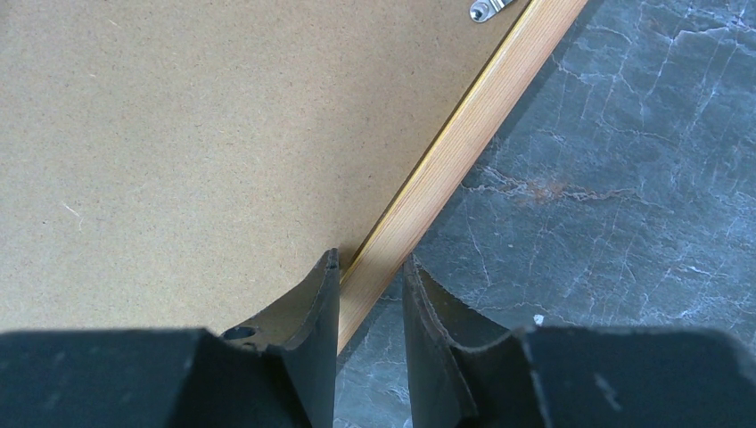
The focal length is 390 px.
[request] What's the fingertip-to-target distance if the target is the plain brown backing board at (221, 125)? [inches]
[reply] Approximately 3.1 in
